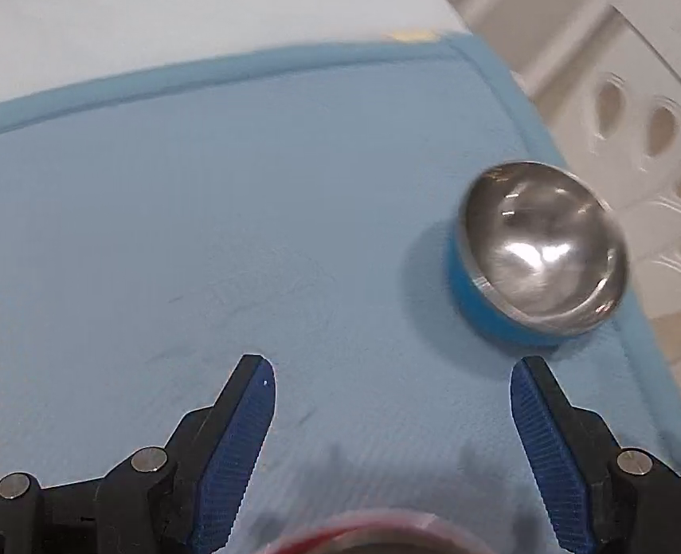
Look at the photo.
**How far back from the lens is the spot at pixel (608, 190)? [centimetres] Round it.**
42 centimetres.

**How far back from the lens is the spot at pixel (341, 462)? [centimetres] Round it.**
26 centimetres.

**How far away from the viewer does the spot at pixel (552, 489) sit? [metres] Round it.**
0.09 metres.

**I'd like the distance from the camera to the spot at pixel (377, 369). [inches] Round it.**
11 inches.

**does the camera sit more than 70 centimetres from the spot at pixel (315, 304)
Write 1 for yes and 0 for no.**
0

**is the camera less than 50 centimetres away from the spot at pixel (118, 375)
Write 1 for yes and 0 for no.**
1

